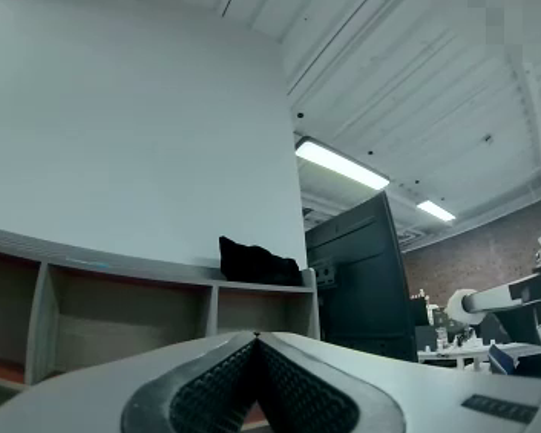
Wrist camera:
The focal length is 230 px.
pixel 85,254 z distance from camera	40.9 cm
sensor-to-pixel 244,72 distance	101.0 cm
nearest pick (pixel 187,207, pixel 302,112)	pixel 187,207
lens-to-pixel 319,25 distance	129.0 cm
camera-to-pixel 178,328 distance	47.4 cm
pixel 252,52 observed depth	114.1 cm
